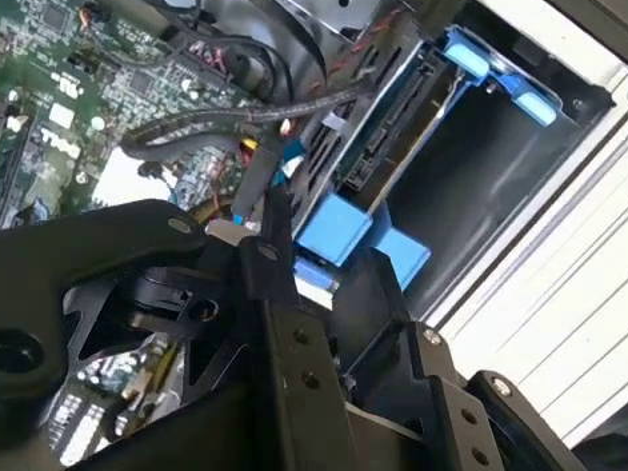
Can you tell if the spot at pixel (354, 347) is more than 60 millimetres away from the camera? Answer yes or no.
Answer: yes
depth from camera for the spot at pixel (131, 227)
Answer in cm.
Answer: approx. 9.9 centimetres
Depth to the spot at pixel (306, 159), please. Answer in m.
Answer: approx. 0.285 metres
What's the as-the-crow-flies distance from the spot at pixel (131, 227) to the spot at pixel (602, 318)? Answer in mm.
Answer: approx. 416 millimetres
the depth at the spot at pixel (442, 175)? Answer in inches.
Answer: approx. 11.7 inches
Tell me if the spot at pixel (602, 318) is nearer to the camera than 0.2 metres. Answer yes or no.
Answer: no
